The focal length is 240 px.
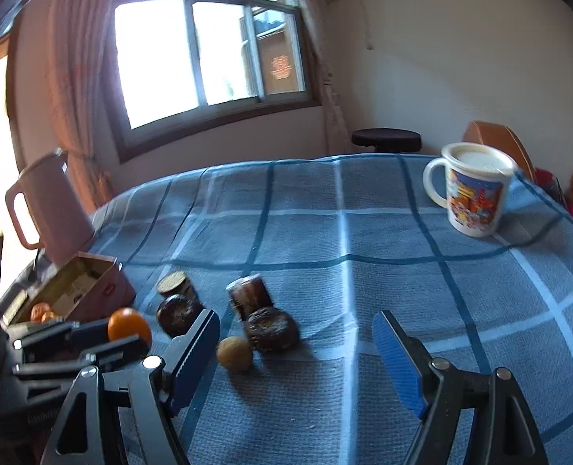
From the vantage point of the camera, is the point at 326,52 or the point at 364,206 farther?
the point at 326,52

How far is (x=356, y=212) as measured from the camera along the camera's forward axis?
31.4 centimetres

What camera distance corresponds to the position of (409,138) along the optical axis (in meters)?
1.618

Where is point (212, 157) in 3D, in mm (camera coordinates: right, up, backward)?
(-456, 464, -1409)

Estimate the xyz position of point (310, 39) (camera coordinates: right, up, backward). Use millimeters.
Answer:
(197, 1808, -1731)

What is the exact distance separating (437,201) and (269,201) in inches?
9.43

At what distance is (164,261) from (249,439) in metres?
0.244

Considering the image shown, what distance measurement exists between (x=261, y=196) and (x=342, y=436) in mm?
318

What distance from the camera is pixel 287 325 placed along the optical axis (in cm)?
16.1

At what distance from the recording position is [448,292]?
17.8 centimetres

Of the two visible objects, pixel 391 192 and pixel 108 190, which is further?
pixel 108 190

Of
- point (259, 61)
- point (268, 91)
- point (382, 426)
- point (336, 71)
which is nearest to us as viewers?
point (382, 426)

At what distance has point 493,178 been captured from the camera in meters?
0.182

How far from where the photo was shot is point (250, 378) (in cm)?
14.5

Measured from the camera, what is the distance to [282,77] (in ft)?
6.026

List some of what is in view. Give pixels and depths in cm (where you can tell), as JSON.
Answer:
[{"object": "table", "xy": [371, 252], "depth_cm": 24.1}, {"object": "dark stool", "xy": [387, 140], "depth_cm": 169.2}, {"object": "pink jug", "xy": [49, 209]}, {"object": "tin", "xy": [106, 292], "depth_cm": 20.2}, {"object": "white cartoon mug", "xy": [474, 191], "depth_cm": 20.6}]

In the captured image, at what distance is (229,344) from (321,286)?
0.324ft

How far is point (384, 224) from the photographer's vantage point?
28.5cm
